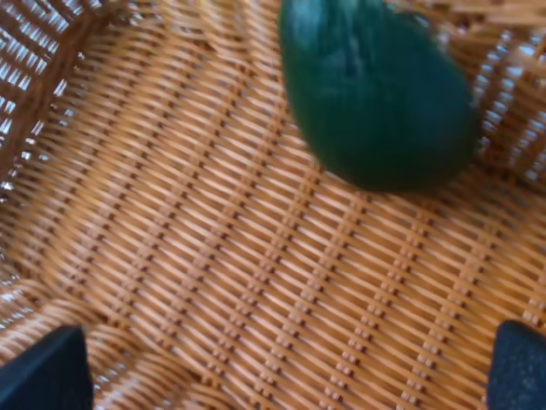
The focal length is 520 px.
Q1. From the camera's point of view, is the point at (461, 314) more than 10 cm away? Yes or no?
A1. yes

